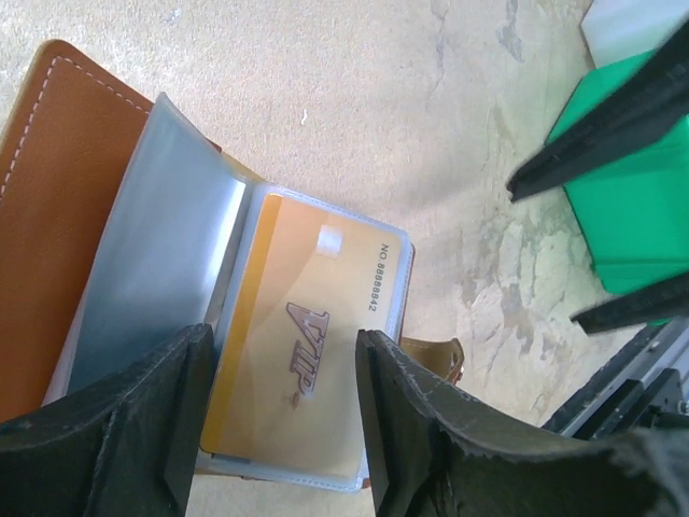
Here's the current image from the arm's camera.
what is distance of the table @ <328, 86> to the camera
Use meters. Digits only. 0.20
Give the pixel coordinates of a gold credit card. <318, 312>
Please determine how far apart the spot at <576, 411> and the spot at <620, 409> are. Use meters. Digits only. 0.08
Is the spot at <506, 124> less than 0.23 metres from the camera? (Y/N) N
